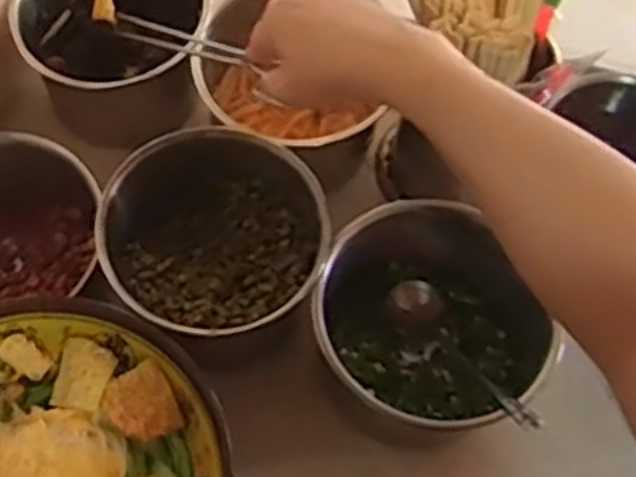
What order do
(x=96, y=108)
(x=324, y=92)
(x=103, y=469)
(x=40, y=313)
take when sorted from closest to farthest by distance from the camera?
(x=103, y=469) → (x=40, y=313) → (x=324, y=92) → (x=96, y=108)

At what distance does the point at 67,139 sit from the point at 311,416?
13.96 inches

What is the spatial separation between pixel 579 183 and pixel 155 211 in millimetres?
386

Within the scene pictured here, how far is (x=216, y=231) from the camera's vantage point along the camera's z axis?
77.1 centimetres

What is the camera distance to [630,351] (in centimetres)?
46.7

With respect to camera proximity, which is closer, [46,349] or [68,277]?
[46,349]

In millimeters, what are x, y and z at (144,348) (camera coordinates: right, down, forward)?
(-100, 64, 505)

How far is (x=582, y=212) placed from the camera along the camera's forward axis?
19.41 inches

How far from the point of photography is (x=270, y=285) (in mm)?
729

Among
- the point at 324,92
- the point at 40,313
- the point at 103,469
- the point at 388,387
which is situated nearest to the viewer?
the point at 103,469

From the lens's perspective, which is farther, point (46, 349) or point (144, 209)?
point (144, 209)

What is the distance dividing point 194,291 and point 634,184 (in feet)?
1.136

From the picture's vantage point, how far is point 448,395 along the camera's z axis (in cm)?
72.5

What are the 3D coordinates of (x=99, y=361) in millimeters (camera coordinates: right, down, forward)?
(-126, 71, 499)

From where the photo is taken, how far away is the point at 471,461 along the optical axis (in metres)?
0.737

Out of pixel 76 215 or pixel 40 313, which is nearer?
pixel 40 313

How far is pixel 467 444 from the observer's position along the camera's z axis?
0.739 meters

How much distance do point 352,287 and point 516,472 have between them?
0.636ft

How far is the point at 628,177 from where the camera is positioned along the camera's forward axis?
19.53 inches

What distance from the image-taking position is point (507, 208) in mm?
511

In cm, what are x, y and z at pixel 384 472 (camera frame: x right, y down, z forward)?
(5.3, 19.2, 74.0)

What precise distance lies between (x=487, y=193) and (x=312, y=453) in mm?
317

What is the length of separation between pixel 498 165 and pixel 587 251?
0.216 ft
